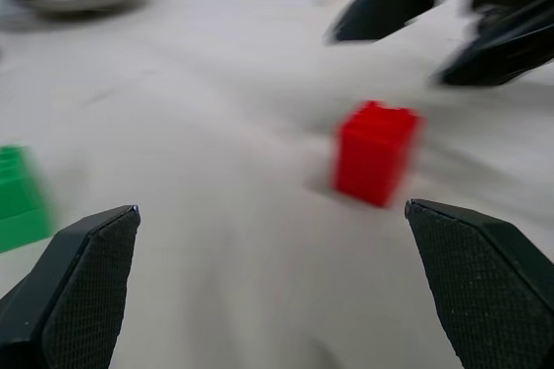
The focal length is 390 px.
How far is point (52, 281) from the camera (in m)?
0.063
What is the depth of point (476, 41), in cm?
13.7
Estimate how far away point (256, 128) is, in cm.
25.6
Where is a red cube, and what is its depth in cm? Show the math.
Pixel: (374, 151)
Opposite edges: (354, 198), (386, 106)
Size in pixels = √((386 - 354)² + (198 - 106)²) = 97 px
Real size ≈ 4.7 cm
Depth = focal length · real size / size in pixels = 390 · 4.7 / 97 = 18.9 cm
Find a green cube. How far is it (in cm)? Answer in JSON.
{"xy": [1, 199], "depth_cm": 16.4}
